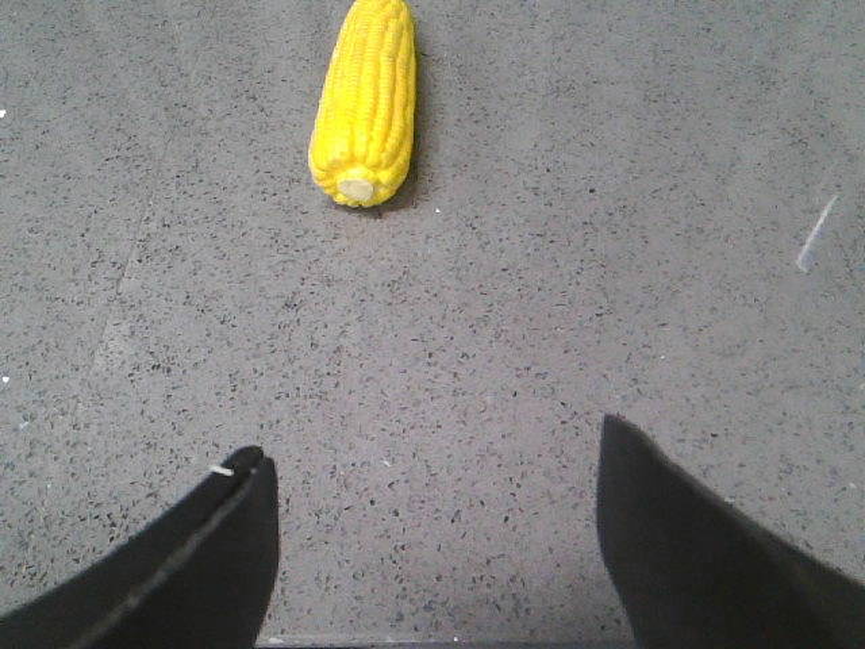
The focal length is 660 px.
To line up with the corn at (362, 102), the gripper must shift left.
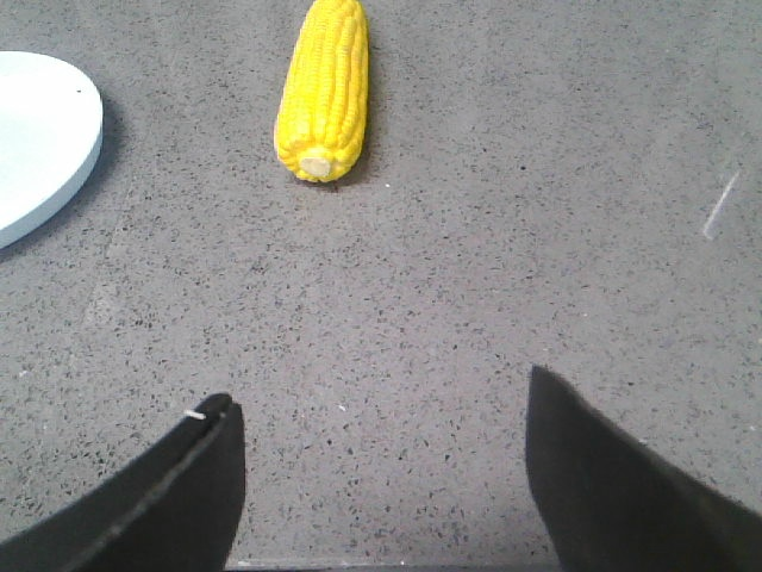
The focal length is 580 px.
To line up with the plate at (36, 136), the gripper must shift left.
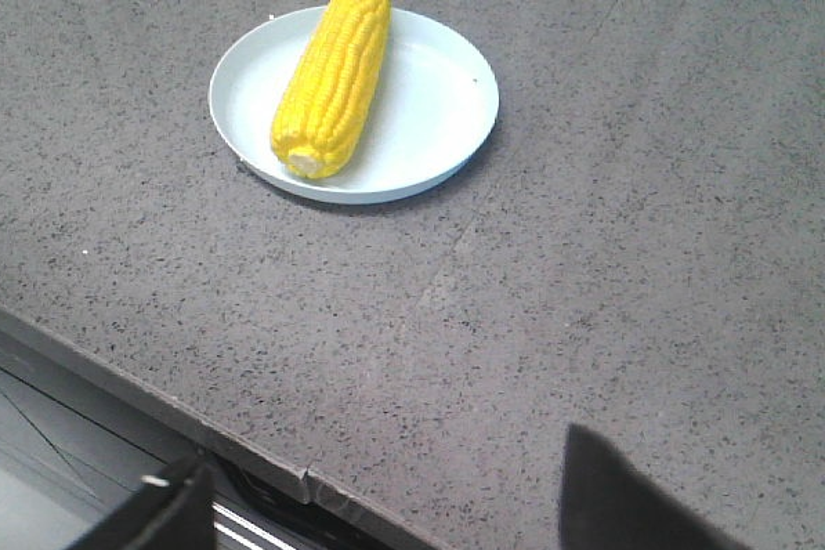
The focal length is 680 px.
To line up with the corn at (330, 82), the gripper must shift left.
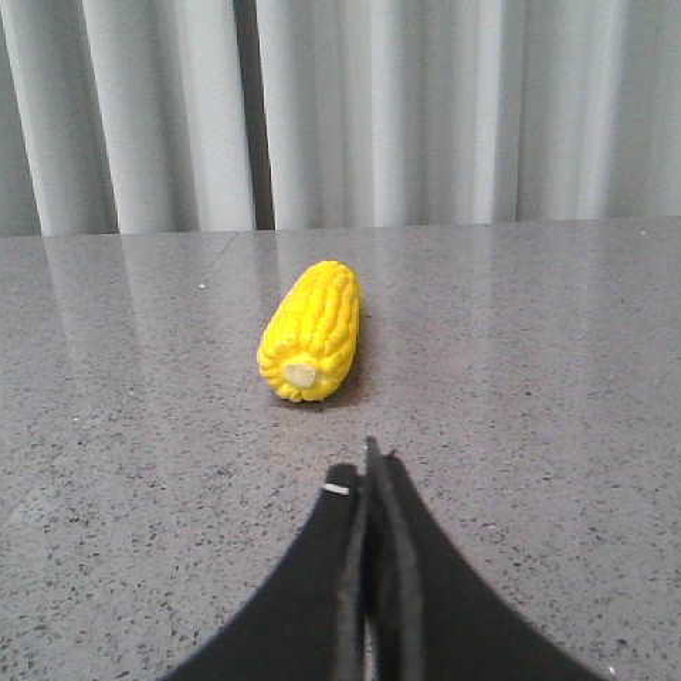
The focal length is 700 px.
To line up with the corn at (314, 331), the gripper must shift left.
